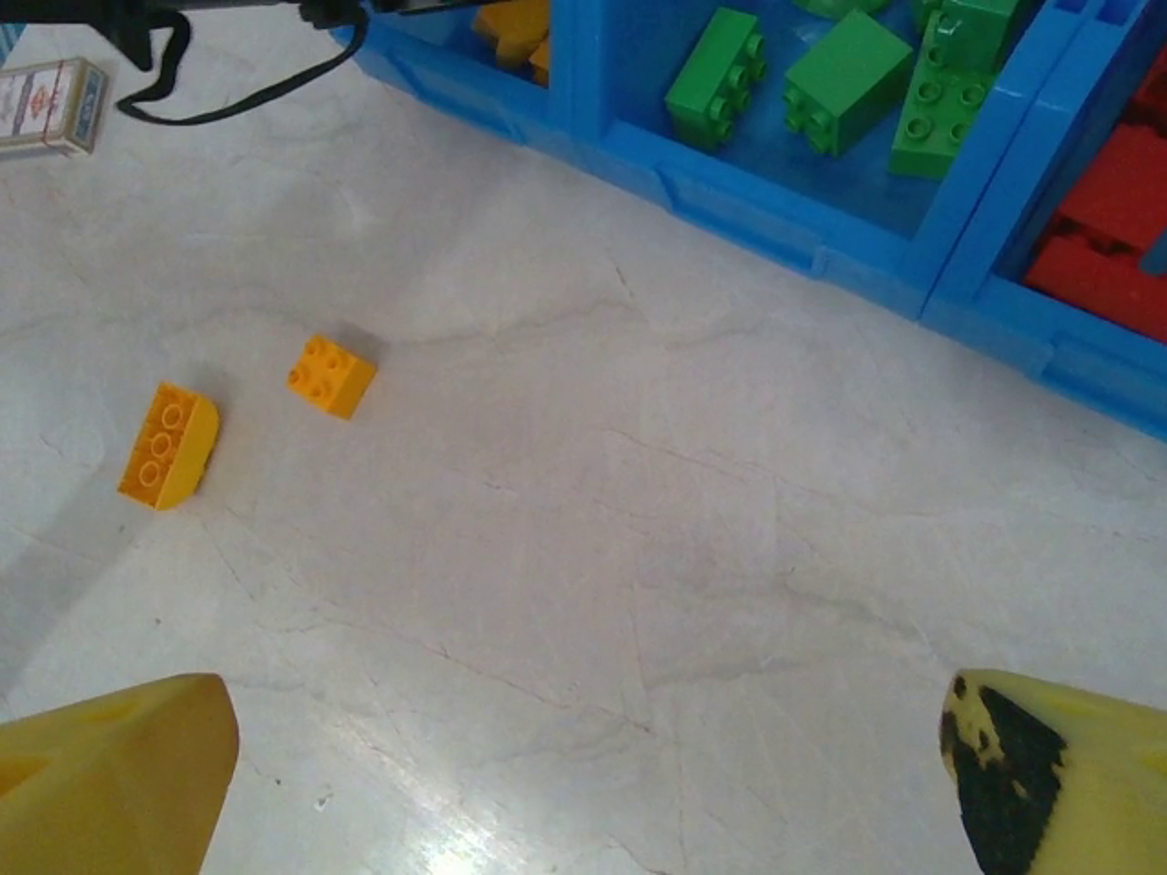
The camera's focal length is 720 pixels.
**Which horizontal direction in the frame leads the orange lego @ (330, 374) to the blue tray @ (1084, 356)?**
right

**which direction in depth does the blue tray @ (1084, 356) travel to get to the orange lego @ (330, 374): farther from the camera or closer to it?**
farther

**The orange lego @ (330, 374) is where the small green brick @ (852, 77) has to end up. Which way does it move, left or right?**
left

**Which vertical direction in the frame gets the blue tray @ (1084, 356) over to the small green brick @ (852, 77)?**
up

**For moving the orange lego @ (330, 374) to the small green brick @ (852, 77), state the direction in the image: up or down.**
up

